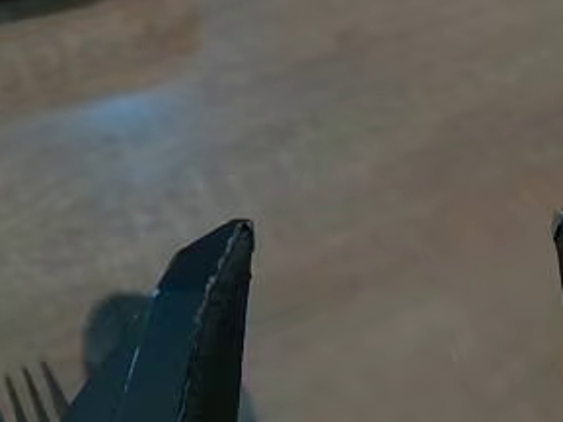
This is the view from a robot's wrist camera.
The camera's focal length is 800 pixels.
Is the spot at pixel <180, 0> at a shallower depth than the spot at pixel <439, 232>? True or false? False.
Is the spot at pixel <281, 255> at a shallower depth than the spot at pixel <474, 39>? True or false? True.
Is the spot at pixel <43, 199> at a shallower depth than the spot at pixel <472, 261>? True or false? False.
